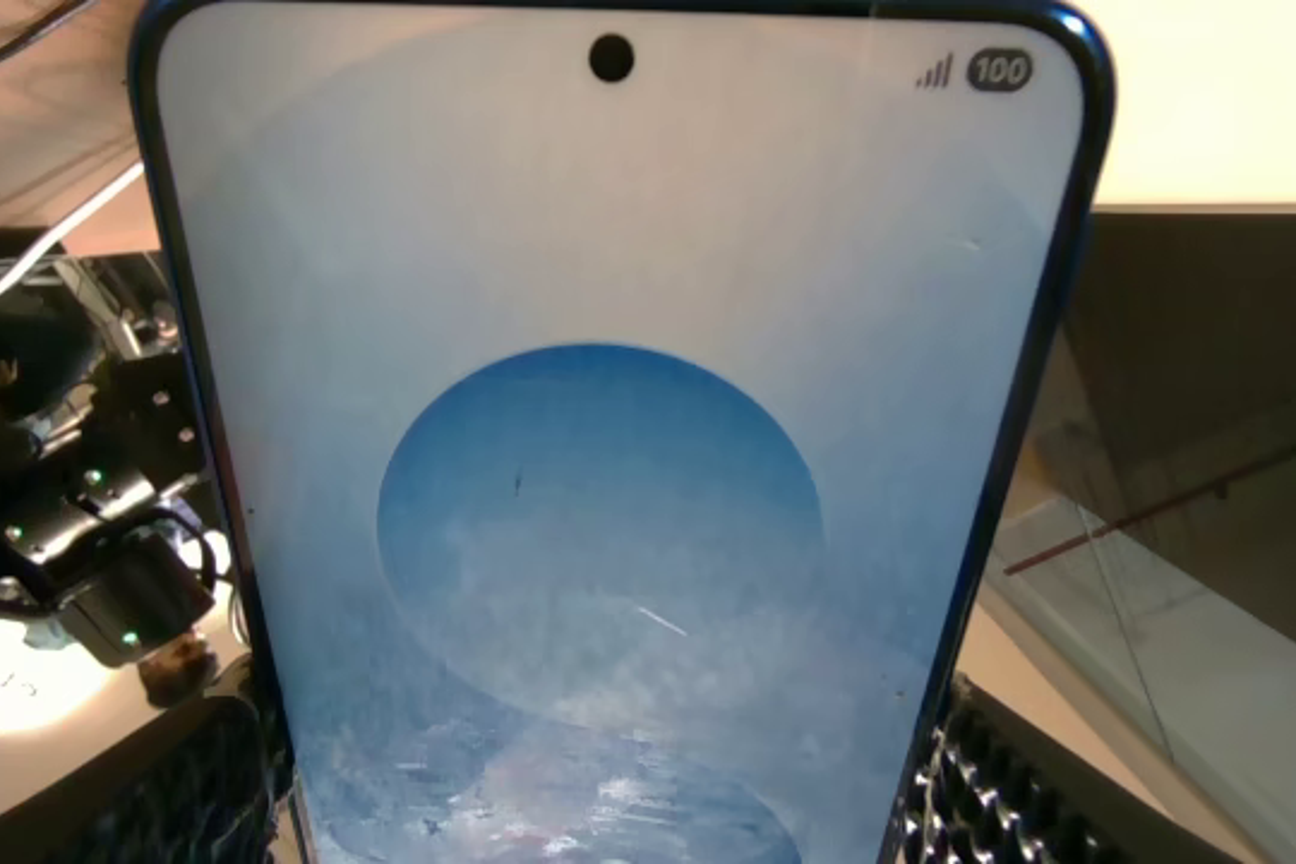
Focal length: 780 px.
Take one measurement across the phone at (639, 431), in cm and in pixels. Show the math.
Real size ≈ 8.0 cm
Edges: (202, 431), (1021, 431)
Size in pixels = 1021 - 202 = 819 px
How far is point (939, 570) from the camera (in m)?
0.080
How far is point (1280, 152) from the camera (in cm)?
42.9
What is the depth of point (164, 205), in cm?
6.9
